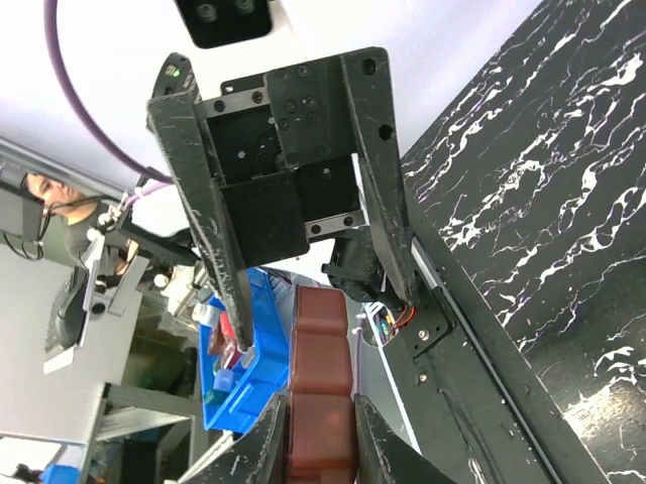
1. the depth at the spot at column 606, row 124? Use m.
Maybe 0.396 m.
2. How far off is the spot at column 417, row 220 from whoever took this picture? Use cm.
It's 56.4 cm away.
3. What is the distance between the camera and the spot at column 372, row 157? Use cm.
Maybe 16.1 cm.
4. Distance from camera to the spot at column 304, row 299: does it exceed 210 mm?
no
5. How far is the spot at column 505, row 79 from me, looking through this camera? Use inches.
The spot at column 505, row 79 sits about 20.1 in away.
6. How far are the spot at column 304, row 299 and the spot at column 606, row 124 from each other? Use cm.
About 41.2 cm apart.
